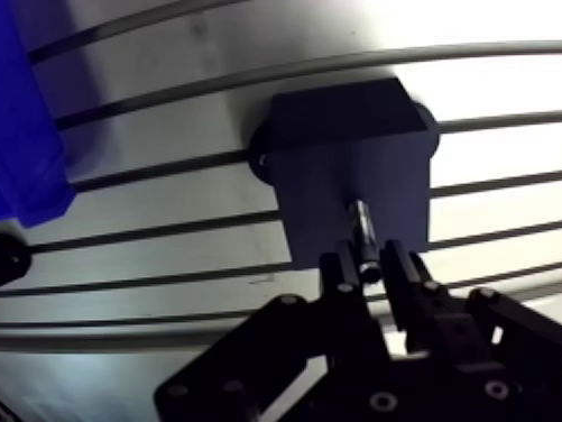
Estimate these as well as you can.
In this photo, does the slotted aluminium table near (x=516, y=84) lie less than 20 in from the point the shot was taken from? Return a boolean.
true
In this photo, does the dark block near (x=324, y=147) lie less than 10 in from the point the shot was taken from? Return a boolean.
true
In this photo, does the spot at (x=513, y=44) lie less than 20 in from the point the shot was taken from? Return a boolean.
true
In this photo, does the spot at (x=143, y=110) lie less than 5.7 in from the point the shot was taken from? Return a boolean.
false
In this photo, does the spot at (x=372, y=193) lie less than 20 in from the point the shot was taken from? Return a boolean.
true
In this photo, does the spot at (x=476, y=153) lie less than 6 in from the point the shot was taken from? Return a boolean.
false
